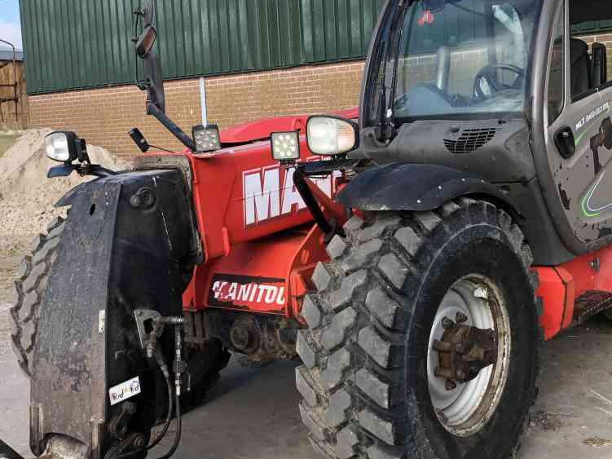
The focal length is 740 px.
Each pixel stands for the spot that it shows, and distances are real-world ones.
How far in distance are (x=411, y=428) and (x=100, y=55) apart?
1344 cm

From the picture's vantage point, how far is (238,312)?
373 cm

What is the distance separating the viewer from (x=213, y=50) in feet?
41.4

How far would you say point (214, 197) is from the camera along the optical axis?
3.42 m

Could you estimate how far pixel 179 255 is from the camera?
3228 millimetres

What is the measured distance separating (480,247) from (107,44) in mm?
12891

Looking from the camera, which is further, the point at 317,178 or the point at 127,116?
the point at 127,116

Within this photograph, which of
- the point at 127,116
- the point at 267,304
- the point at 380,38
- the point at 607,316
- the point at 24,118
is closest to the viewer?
the point at 267,304

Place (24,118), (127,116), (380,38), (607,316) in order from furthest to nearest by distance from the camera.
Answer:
(24,118) → (127,116) → (607,316) → (380,38)

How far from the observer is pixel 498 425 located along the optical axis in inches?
129

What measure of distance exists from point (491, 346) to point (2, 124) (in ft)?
55.5

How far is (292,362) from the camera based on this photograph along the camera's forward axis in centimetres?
520

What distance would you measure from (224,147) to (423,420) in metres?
2.13

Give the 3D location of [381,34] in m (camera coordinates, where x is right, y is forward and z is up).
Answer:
(0.44, 4.23, 1.13)

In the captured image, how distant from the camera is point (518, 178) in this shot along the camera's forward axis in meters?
3.61

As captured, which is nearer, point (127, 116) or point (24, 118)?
point (127, 116)

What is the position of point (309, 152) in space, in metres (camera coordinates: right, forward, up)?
(0.02, 4.19, 0.44)

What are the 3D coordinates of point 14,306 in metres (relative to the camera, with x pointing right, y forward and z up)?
(-1.55, 4.05, -0.41)

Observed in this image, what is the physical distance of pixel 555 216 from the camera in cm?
371

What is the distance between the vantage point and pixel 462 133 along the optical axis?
12.2 ft

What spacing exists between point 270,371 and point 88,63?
11647 mm

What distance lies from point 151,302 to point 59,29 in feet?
45.9

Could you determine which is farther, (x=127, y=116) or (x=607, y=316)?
(x=127, y=116)
